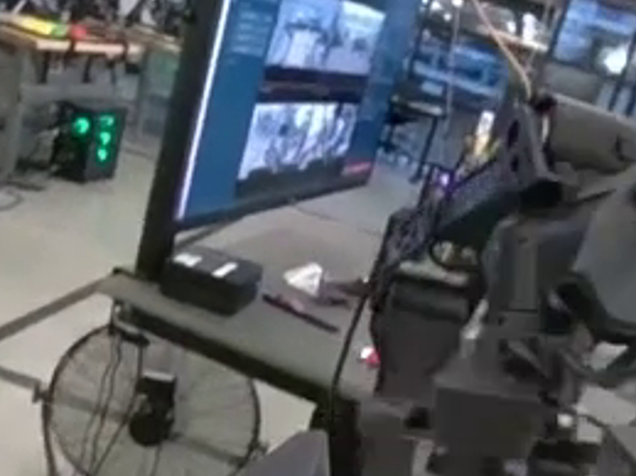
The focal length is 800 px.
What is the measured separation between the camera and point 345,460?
906 mm

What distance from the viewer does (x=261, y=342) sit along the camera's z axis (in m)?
1.05

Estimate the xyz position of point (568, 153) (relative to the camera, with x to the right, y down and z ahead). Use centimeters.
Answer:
(12.7, -4.3, 39.9)

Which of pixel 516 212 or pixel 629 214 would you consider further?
pixel 516 212

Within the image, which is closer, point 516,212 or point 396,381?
point 516,212

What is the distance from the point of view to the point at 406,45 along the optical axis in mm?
1511

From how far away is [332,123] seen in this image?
135.3cm

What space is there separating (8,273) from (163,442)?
1828 millimetres

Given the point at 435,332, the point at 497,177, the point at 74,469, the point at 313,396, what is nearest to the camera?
the point at 497,177

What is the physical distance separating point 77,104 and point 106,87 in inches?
13.33

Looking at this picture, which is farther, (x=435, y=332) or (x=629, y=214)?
(x=435, y=332)

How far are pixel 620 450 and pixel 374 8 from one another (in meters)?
1.30

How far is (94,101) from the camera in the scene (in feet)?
17.22

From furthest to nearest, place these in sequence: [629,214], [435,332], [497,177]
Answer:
[435,332] > [497,177] > [629,214]

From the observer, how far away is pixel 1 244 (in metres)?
3.90

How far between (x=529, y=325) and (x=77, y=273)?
142.68 inches

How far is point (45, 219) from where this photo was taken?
4.40 m

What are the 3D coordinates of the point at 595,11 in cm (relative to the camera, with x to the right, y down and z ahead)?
(172.5, -140.1, 494.5)

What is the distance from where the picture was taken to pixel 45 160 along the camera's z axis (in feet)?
16.91

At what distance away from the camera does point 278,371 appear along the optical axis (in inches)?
39.81

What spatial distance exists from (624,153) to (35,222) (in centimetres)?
423.4

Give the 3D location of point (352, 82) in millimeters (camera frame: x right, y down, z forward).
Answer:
(60, -256, 1354)

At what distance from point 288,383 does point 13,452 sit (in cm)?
166.1
